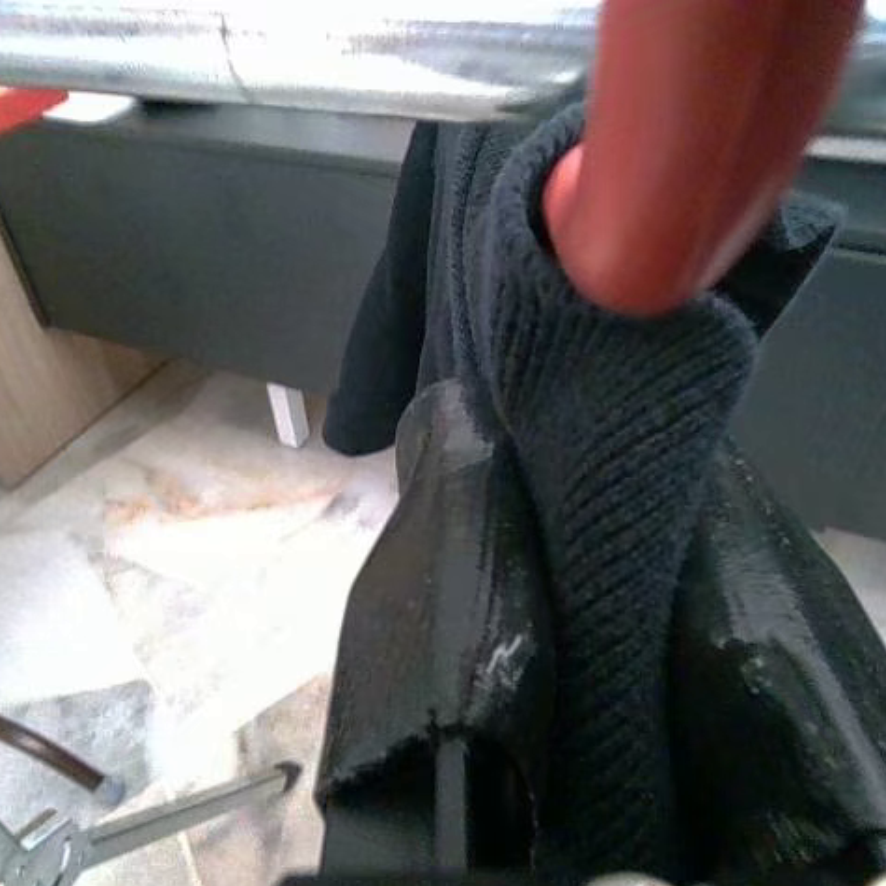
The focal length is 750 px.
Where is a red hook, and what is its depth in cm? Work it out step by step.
Position in the image: (689, 152)
Edge pixels: (586, 108), (793, 172)
Size in the image = sqrt((793 - 586)^2 + (172 - 108)^2) = 217 px
Actual size: about 2.0 cm
Distance from the camera = focal length * actual size / size in the image = 750 * 2.0 / 217 = 6.9 cm
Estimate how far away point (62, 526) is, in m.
1.117
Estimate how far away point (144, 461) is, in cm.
122.2
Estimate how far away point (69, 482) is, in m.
1.190
